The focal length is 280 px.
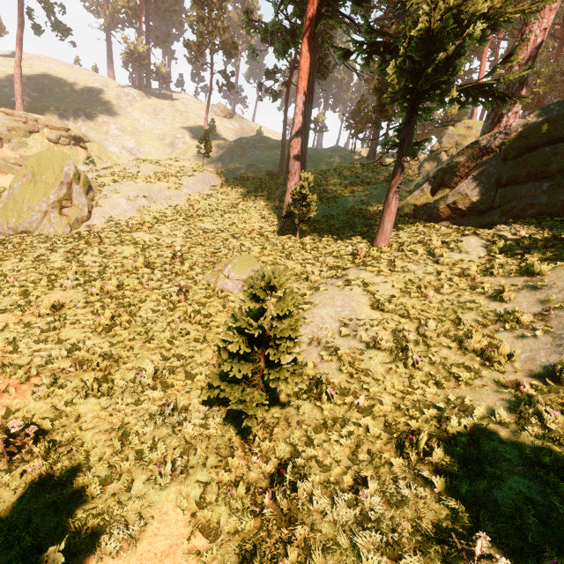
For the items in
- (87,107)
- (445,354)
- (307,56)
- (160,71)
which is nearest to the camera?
(445,354)

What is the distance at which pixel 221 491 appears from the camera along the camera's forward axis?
16.2ft

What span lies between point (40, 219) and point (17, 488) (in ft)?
51.9

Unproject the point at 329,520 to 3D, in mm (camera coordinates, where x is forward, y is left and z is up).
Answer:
(4285, -716, -3622)

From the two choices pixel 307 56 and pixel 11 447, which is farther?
pixel 307 56

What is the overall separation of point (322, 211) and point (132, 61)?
7419 centimetres

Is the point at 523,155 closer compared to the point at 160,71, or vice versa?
the point at 523,155

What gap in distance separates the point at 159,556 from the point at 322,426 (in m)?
3.37

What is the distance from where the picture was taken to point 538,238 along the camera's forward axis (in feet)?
38.0

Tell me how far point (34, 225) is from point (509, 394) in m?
21.5

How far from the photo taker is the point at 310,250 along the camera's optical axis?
559 inches

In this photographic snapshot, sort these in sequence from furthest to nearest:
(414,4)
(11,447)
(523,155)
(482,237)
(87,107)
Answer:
(87,107) → (523,155) → (482,237) → (414,4) → (11,447)

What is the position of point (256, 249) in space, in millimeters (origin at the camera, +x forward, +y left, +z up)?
(13164, 1172, 1502)

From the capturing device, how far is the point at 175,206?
20469 millimetres

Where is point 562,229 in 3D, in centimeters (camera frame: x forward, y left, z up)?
(1204, -1198, 224)

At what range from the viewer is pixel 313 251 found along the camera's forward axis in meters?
14.1

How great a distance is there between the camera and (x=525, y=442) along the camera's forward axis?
15.2ft

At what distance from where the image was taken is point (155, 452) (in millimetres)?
5281

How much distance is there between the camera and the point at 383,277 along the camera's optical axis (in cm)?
1034

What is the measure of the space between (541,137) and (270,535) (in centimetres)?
1804

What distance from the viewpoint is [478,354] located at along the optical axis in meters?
6.93

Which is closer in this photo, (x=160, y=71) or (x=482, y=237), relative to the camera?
(x=482, y=237)

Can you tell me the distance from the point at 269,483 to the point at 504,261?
34.5 ft
